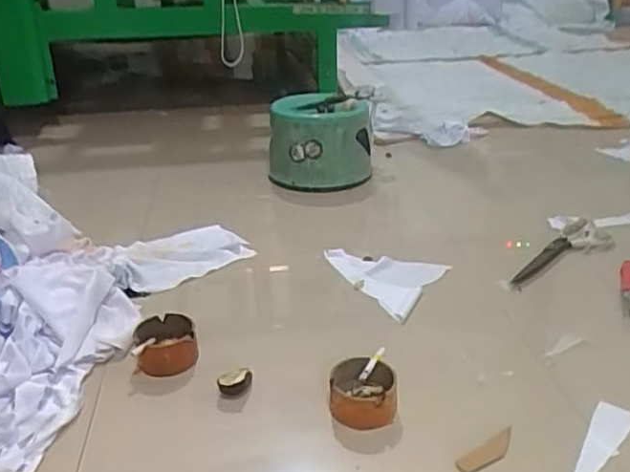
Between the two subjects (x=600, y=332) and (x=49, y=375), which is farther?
(x=600, y=332)

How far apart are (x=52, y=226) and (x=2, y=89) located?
98.8cm

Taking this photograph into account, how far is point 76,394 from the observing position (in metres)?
0.83

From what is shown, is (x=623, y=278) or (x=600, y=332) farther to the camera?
(x=623, y=278)

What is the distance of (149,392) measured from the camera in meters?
0.85

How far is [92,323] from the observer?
0.94 metres

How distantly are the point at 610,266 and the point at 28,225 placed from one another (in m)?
1.02

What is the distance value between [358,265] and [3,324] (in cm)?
59.7

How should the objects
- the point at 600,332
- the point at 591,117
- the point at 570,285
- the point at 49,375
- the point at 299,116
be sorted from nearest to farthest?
the point at 49,375 < the point at 600,332 < the point at 570,285 < the point at 299,116 < the point at 591,117

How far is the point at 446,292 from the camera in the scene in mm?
1083

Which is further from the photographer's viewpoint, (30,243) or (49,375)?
(30,243)

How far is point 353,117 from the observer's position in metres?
1.53

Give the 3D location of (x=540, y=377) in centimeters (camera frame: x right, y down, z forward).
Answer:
(30.3, 19.0, 84.3)

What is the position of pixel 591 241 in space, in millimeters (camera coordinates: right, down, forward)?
(522, 10, 1191)

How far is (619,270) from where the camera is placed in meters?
1.08

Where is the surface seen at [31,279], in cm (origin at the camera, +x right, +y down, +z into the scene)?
(-42.8, 6.6, 95.3)

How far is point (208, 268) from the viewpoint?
3.734 ft

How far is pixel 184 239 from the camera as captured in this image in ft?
4.08

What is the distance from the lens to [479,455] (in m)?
0.71

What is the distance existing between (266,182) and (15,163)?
573mm

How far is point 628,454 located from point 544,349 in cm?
19.9

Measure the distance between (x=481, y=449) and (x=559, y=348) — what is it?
0.26 metres

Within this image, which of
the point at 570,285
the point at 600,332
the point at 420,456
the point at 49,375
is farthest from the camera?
the point at 570,285
